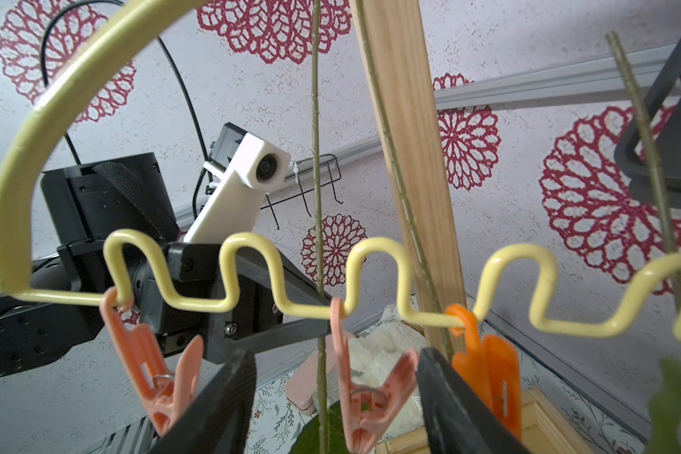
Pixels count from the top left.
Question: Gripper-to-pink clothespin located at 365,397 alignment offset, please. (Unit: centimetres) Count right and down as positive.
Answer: +1.2, +3.2

